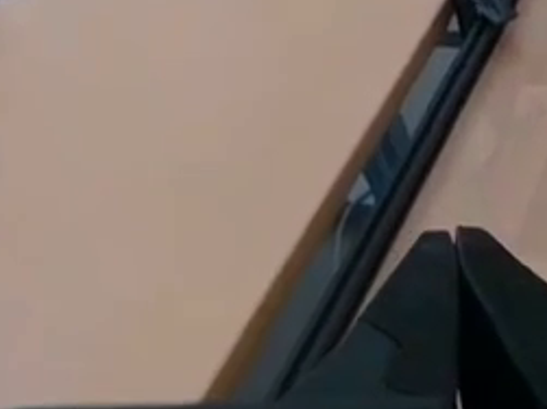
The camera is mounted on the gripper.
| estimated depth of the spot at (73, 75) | 91 centimeters |
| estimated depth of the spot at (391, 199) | 55 centimeters |
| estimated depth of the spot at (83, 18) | 102 centimeters |
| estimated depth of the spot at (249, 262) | 58 centimeters |
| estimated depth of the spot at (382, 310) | 8 centimeters |
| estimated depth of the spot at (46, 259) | 68 centimeters |
